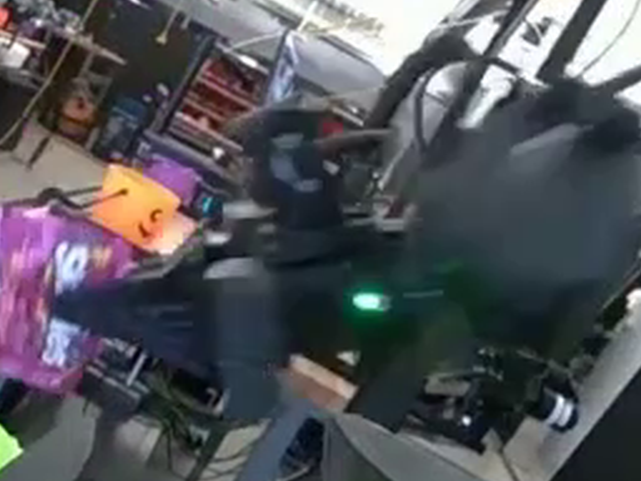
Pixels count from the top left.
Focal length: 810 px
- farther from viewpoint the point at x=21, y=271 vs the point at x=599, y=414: the point at x=599, y=414
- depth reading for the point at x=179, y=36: 563 centimeters
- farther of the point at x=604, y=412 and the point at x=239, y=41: the point at x=239, y=41
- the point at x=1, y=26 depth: 549 centimeters
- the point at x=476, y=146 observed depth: 31 centimeters
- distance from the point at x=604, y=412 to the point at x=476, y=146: 440 centimeters
